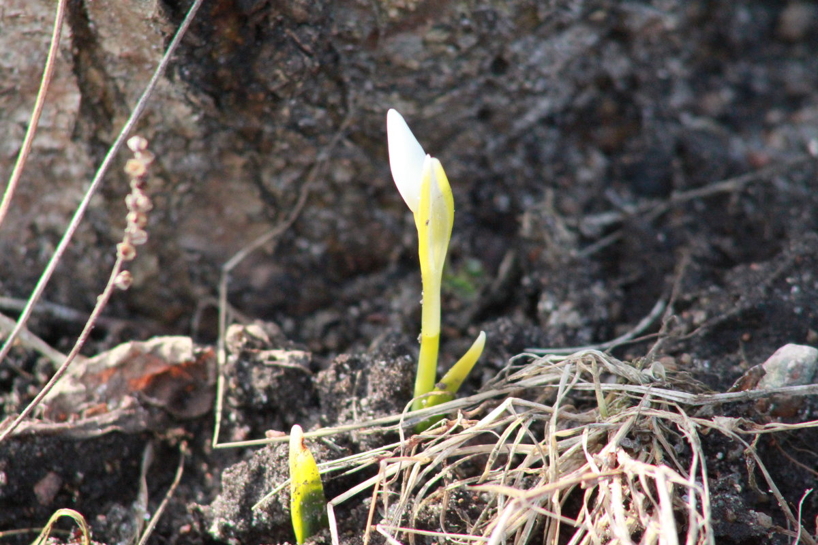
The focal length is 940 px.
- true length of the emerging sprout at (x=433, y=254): 6.8 centimeters.
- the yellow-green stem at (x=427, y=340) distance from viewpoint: 22.6 centimeters.
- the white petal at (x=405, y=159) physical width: 0.8 centimeters.
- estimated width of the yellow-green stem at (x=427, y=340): 0.4 centimeters.
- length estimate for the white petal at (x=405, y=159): 2.4 centimeters.
